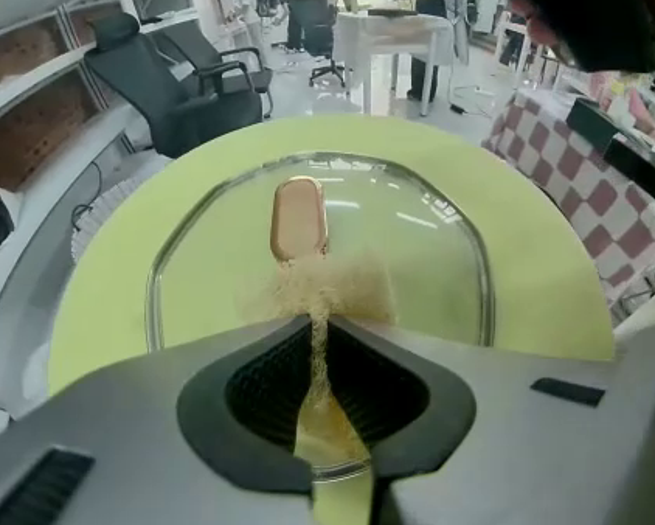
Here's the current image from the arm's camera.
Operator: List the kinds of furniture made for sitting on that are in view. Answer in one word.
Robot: Chairs
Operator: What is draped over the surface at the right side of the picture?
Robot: A checkered cloth
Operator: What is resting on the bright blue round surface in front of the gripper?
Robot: The round surface is yellow-green, not blue, and a clear glass item rests on it.
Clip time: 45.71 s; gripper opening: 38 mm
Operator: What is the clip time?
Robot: The clip time is 45.71 s.
Operator: ok so the point at (322, 288) and the point at (298, 221), which one is further away from the camera in this shot
Answer in a sentence.
Robot: From the camera's viewpoint, the farther of the point at (322, 288) and the point at (298, 221) is the point at (298, 221).
